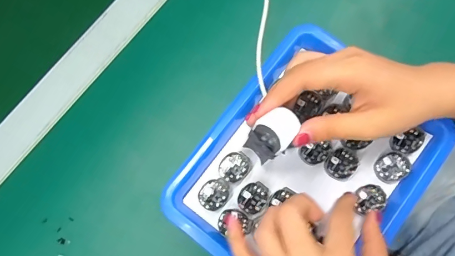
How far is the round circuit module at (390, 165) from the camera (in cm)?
33.2
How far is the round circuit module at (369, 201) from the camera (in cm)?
32.8
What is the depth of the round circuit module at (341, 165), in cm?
33.6
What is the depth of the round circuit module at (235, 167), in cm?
33.4
